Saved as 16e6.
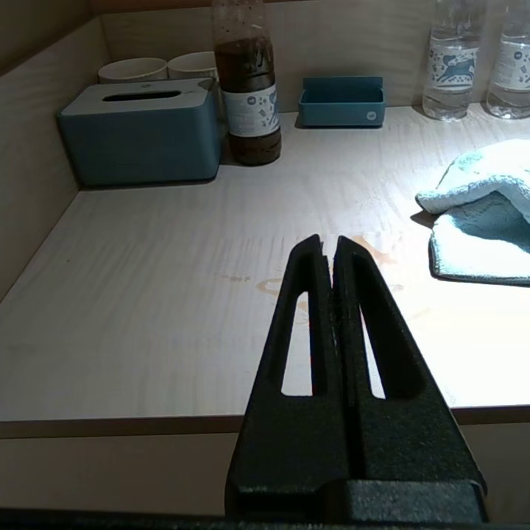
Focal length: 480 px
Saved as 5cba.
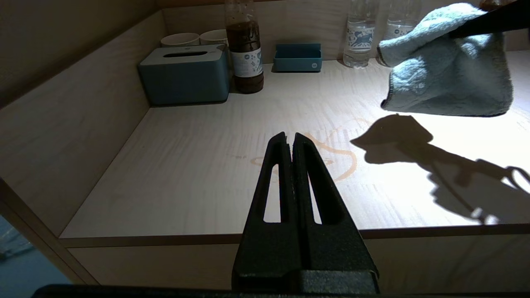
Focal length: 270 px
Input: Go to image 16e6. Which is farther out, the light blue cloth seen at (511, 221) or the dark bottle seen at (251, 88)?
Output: the dark bottle
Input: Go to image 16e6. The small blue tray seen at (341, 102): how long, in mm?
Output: ~117 millimetres
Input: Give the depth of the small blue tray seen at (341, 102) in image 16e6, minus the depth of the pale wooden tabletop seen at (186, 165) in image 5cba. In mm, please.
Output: 260 millimetres
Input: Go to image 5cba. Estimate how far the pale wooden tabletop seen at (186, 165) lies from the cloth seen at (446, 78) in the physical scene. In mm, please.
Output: ~361 millimetres
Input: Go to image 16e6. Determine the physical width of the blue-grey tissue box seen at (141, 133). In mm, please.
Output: ~171 millimetres
